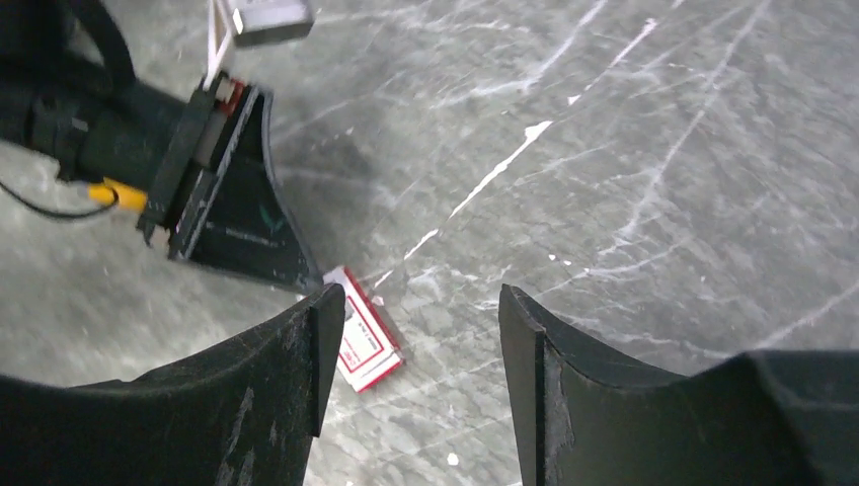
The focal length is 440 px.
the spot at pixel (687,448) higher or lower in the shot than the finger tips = lower
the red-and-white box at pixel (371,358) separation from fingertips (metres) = 0.146
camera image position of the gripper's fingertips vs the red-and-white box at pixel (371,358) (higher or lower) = higher
